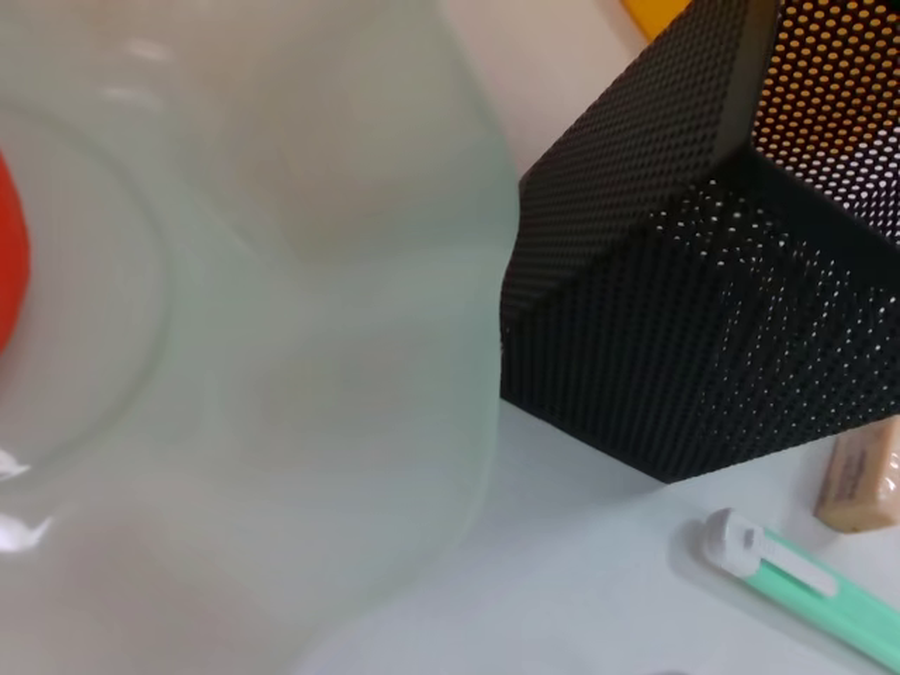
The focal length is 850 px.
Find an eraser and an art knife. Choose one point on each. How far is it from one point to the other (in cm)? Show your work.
Eraser: at (864, 478), depth ≈ 24.8 cm
Art knife: at (802, 575), depth ≈ 23.0 cm
Gap in the image plane ≈ 3.4 cm
Depth gap = 24.8 - 23.0 = 1.8 cm
Total distance = √(gap in the image plane² + depth gap²) = √(3.4² + 1.8²) = 3.8 cm
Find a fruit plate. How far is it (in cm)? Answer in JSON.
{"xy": [350, 352], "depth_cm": 18.6}
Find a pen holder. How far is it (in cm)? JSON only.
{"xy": [703, 322], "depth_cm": 17.1}
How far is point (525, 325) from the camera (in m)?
0.196
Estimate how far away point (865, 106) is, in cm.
20.2
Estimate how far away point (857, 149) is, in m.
0.211
